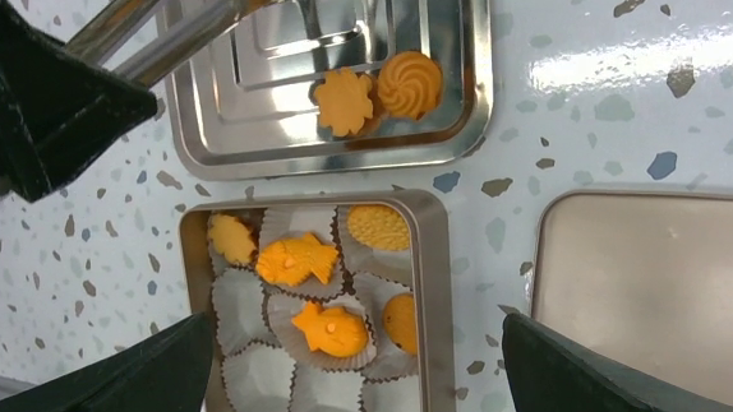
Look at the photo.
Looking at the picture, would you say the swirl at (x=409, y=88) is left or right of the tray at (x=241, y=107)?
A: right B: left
A
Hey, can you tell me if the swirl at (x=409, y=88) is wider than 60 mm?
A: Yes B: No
B
